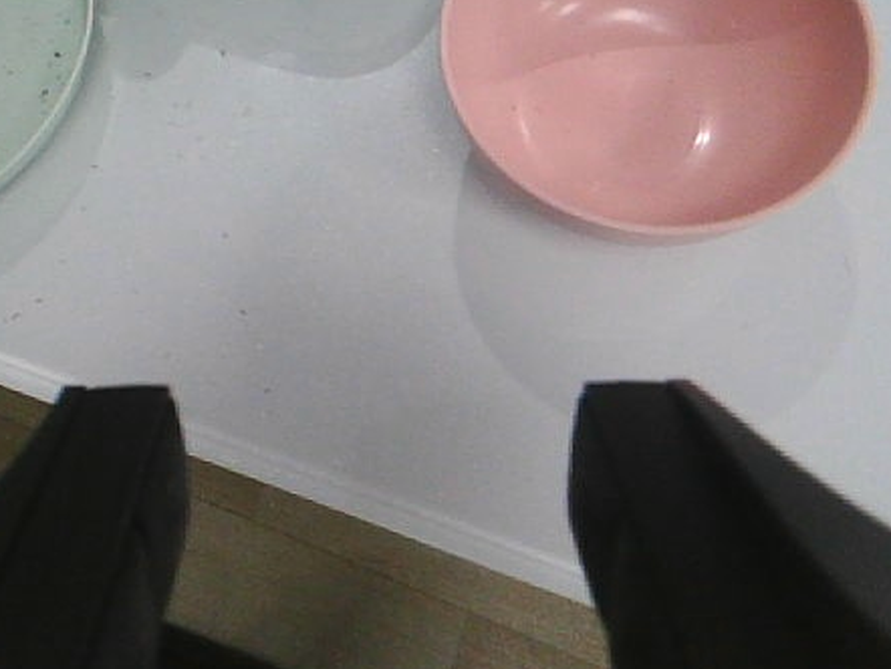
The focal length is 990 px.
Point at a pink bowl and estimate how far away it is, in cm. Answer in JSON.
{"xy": [658, 57], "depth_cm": 36.7}
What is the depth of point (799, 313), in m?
0.336
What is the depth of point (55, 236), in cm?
36.3
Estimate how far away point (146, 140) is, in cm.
37.7
